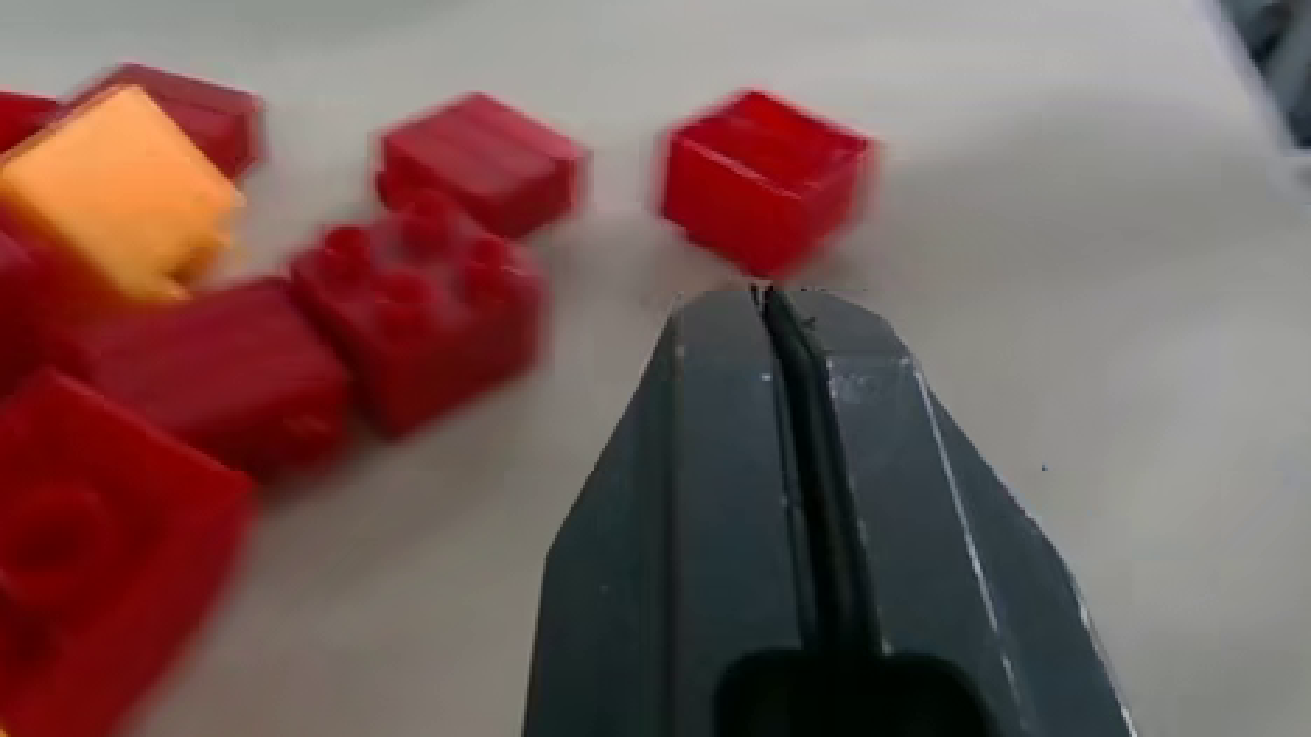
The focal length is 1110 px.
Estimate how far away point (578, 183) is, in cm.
22.6
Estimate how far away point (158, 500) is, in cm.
13.1
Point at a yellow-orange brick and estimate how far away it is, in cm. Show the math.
Pixel: (113, 183)
Edges: (49, 129), (209, 265)
Span in the image = √((209 − 49)² + (265 − 129)²) = 210 px
Real span ≈ 3.3 cm
Depth = focal length × real span ÷ span in the image = 1110 × 3.3 ÷ 210 = 17.4 cm
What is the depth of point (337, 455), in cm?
16.8
